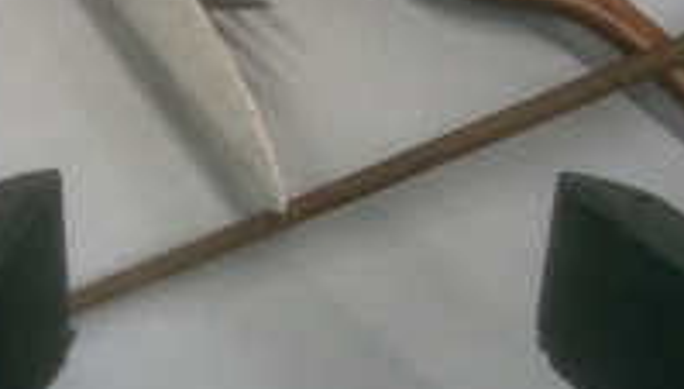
How far is the spot at pixel <152, 1> from where the picture was taken (centimetres)? -> Around 16.5 centimeters
Kindly provide the distance between the spot at pixel <348, 218> and the spot at pixel <372, 339>. [centimetres] -> Around 2.8 centimeters
What's the distance from my viewpoint to the spot at pixel <531, 39> (centimetres)? -> Around 18.9 centimeters
